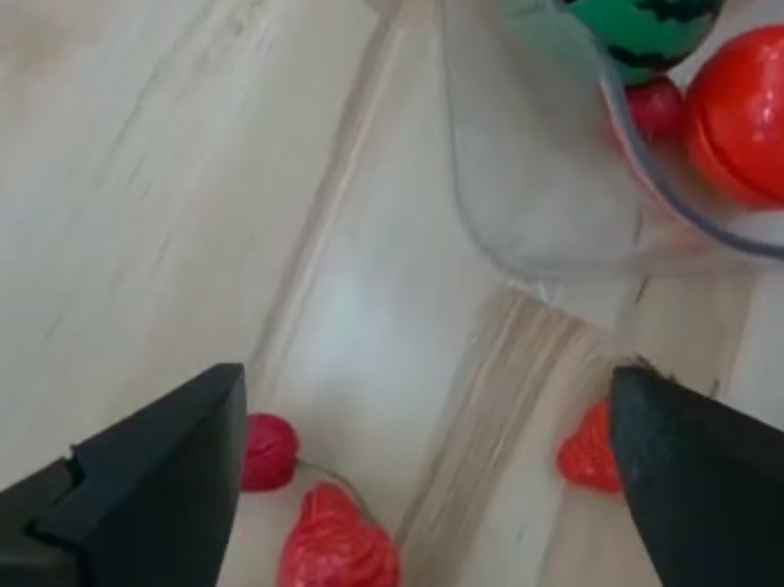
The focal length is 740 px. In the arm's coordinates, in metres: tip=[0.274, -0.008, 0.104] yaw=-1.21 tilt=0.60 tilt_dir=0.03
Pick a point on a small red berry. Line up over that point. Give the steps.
Small red berry: pixel (270, 453)
Going straight down, the gripper lands at: (318, 413)
Gap right in the image ≈ -0.015 m
Gap up in the image ≈ -0.011 m
Image right, in the arm's axes = (cos(yaw), sin(yaw)) = (cos(-1.21), sin(-1.21)) = (0.353, -0.936)
Image up, in the arm's axes = (-sin(yaw), cos(yaw)) = (0.936, 0.353)
Move = gap right × image right + gap up × image up = -0.015 × (0.353, -0.936) + (-0.011) × (0.936, 0.353) = (-0.016, 0.010) m
Target = tip + move = (0.274, -0.008) + (-0.016, 0.010) = (0.258, 0.002) m
Distance to move = √((-0.016)² + 0.010²) = 0.019 m
Lined up to begin with (within 0.02 m)? 0.019 < 0.02, so yes
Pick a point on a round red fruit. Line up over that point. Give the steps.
Round red fruit: pixel (780, 110)
Going straight down, the gripper lands at: (318, 413)
Gap right in the image ≈ 0.121 m
Gap up in the image ≈ 0.083 m
Image right, in the arm's axes = (cos(yaw), sin(yaw)) = (cos(-1.21), sin(-1.21)) = (0.353, -0.936)
Image up, in the arm's axes = (-sin(yaw), cos(yaw)) = (0.936, 0.353)
Move = gap right × image right + gap up × image up = 0.121 × (0.353, -0.936) + 0.083 × (0.936, 0.353) = (0.120, -0.084) m
Target = tip + move = (0.274, -0.008) + (0.120, -0.084) = (0.394, -0.092) m
Distance to move = √(0.120² + (-0.084)²) = 0.146 m
Lined up to begin with (within 0.02 m)? 0.146 ≥ 0.02, so no
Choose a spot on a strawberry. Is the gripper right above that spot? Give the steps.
Strawberry: pixel (337, 551)
Going straight down, the gripper lands at: (318, 413)
Gap right in the image ≈ 0.002 m
Gap up in the image ≈ -0.034 m
Image right, in the arm's axes = (cos(yaw), sin(yaw)) = (cos(-1.21), sin(-1.21)) = (0.353, -0.936)
Image up, in the arm's axes = (-sin(yaw), cos(yaw)) = (0.936, 0.353)
Move = gap right × image right + gap up × image up = 0.002 × (0.353, -0.936) + (-0.034) × (0.936, 0.353) = (-0.031, -0.014) m
Target = tip + move = (0.274, -0.008) + (-0.031, -0.014) = (0.243, -0.022) m
Distance to move = √((-0.031)² + (-0.014)²) = 0.034 m
Lined up (within 0.02 m)? 0.034 ≥ 0.02, so no
